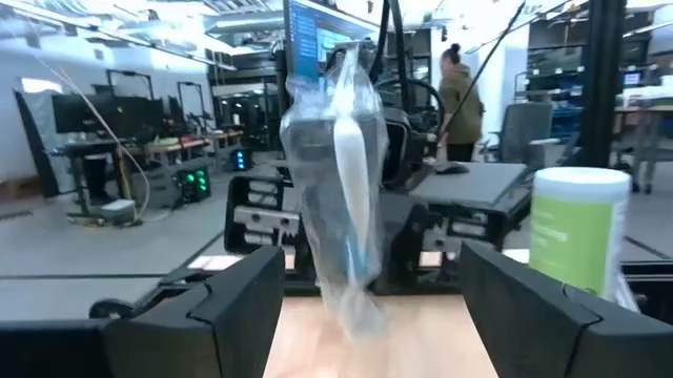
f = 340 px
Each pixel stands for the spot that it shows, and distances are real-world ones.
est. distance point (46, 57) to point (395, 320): 6.02 m.
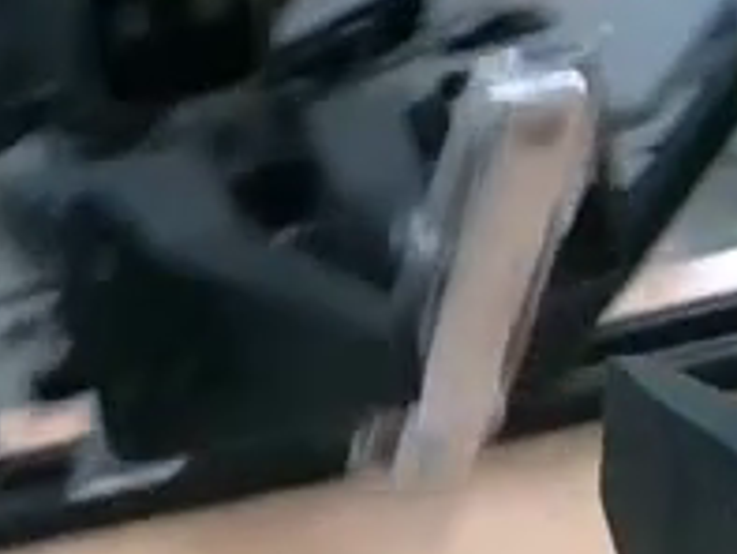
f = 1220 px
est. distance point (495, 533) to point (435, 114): 0.31 m.
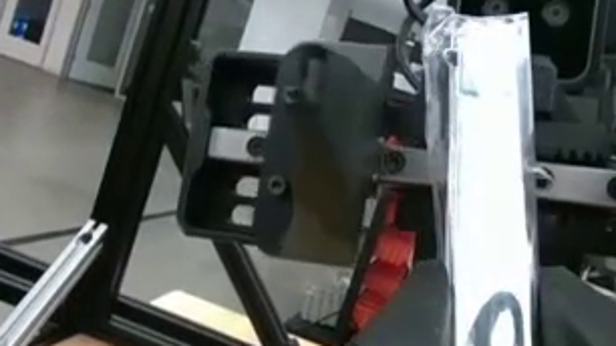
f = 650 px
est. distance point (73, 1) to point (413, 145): 5.45 m.
